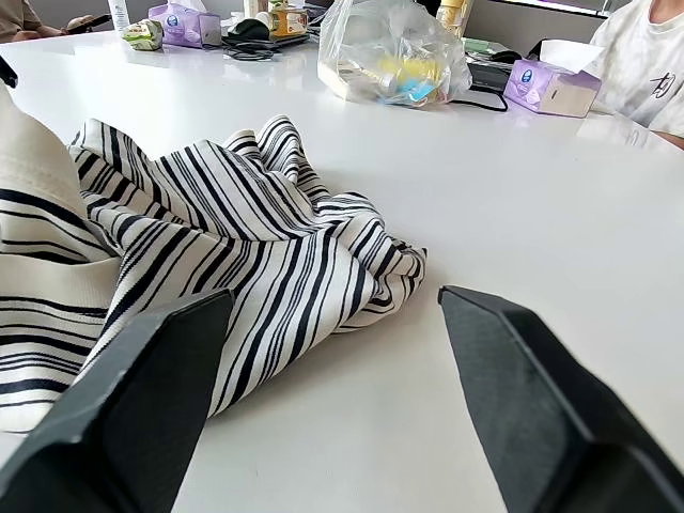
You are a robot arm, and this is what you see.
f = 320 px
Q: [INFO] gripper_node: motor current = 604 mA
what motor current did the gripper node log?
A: The gripper node logged a motor current of 604 mA.
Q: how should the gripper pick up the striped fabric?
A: Pinch a raised fold and lift slowly so the fabric doesn't slip or snag.
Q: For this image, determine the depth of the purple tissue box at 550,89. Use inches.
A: 21.1 inches or so.
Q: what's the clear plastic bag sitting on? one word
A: Table
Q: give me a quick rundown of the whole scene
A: A crumpled white and black striped fabric lies on a glossy white surface, with two dark gripper fingers in the foreground. Toward the back are a clear plastic bag, purple tissue boxes, cables and other clutter. Parts of two people are visible at the far edges.
